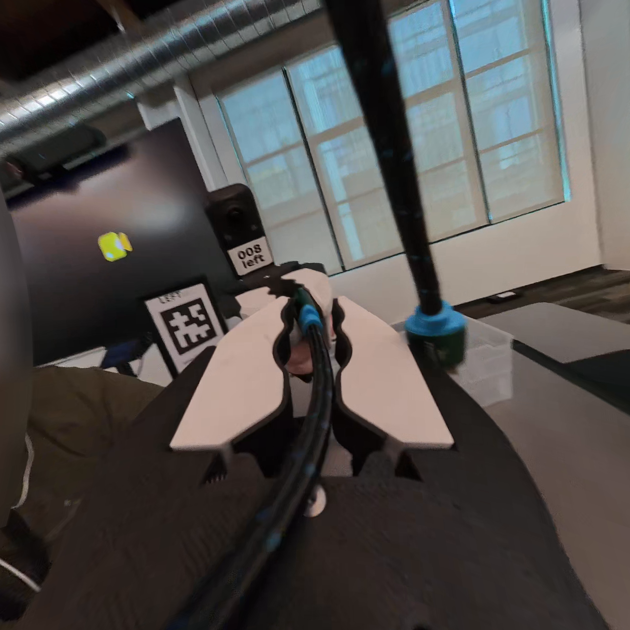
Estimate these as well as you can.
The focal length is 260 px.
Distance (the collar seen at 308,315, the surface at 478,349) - 0.32 meters.
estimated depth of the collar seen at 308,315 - 0.13 meters.
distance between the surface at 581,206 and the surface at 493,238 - 0.81 meters.
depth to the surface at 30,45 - 2.22 meters.
